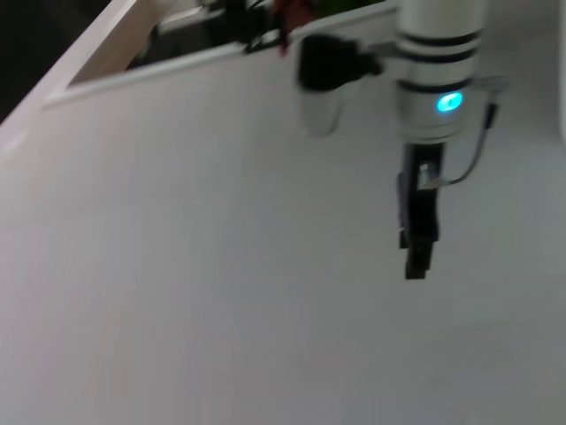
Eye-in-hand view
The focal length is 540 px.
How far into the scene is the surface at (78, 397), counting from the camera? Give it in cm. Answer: Its depth is about 68.6 cm.
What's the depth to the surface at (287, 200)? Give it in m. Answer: Roughly 0.823 m from the viewpoint.
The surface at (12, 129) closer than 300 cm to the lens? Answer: yep
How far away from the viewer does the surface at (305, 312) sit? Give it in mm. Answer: Depth: 668 mm.
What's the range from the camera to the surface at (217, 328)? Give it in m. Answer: 0.693 m.
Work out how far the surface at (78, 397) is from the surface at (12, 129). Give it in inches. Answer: Just about 33.7 in.
